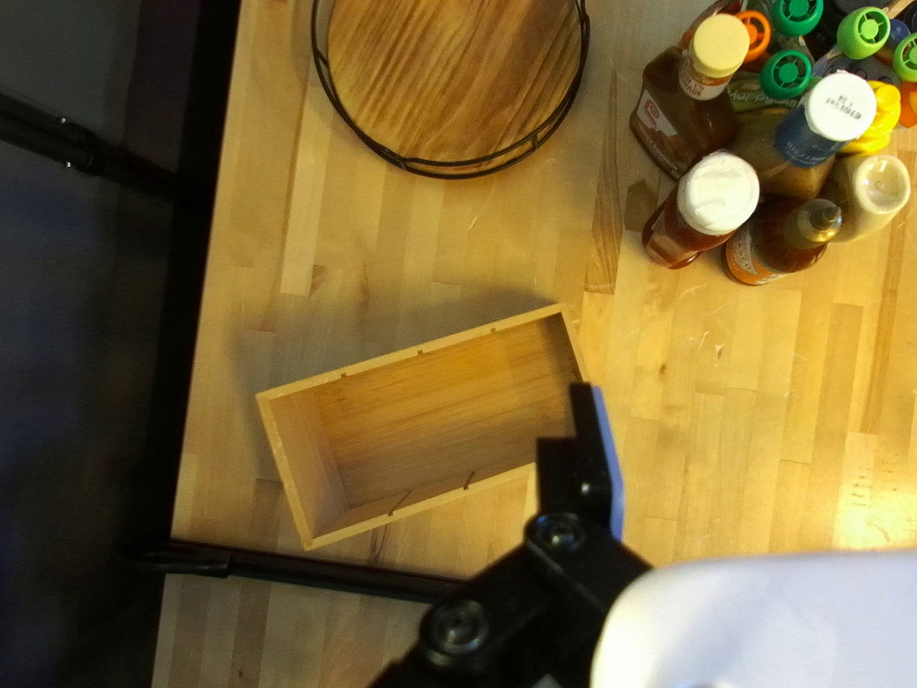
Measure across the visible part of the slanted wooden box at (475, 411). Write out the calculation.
Real span ≈ 27.0 cm
Opposite edges: (279, 472), (582, 379)
Span in the image = sqrt((582 - 279)^2 + (472 - 379)^2) = 317 px
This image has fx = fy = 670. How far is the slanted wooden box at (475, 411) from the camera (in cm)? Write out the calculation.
Depth = focal length * real span / span in the image = 670 * 27.0 / 317 = 57.1 cm
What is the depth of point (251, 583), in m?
0.624
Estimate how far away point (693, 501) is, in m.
0.612
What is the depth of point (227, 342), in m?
0.629
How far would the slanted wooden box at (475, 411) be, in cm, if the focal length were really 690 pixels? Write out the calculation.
Depth = focal length * real span / span in the image = 690 * 27.0 / 317 = 58.8 cm
